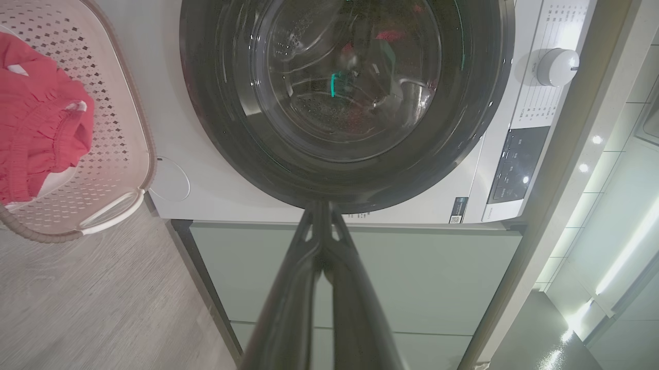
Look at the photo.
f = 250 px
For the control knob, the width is 5.9cm.
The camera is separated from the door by 39.1cm.
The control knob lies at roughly 37.5cm from the camera.
